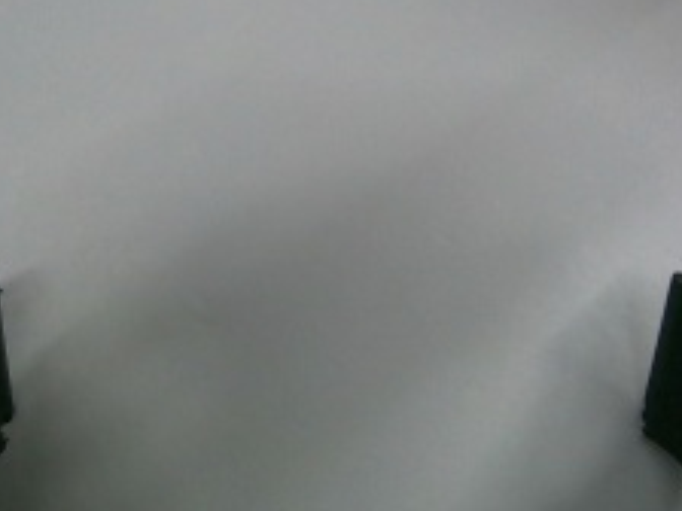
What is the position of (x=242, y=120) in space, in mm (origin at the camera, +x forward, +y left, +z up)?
(122, 19, 25)

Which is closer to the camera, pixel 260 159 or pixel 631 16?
pixel 260 159

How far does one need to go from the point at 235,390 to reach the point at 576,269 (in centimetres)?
6.1

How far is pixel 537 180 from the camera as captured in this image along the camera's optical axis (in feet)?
0.40

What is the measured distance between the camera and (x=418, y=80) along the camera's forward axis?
5.06 inches

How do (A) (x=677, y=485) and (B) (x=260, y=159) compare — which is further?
(B) (x=260, y=159)

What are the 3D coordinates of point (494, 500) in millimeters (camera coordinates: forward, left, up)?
(101, -22, -36)

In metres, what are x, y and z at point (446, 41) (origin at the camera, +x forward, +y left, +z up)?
(0.133, -0.020, 0.042)

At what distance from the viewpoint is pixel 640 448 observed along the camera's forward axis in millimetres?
103

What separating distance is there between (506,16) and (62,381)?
0.11 meters

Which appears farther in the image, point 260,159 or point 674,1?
point 674,1

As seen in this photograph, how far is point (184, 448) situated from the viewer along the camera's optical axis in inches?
3.89

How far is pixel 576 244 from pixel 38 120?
100mm

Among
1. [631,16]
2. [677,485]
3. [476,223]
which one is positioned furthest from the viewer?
[631,16]

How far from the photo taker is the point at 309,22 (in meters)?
0.13

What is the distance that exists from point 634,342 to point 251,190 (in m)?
0.07

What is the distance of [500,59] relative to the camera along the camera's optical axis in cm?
13.2

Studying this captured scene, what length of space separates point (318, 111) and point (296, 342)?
1.75 inches

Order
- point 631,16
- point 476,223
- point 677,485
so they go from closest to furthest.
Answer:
1. point 677,485
2. point 476,223
3. point 631,16

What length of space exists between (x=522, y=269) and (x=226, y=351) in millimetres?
51

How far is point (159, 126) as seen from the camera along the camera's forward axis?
0.393 ft

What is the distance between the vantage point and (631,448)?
104mm

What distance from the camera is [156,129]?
0.12m
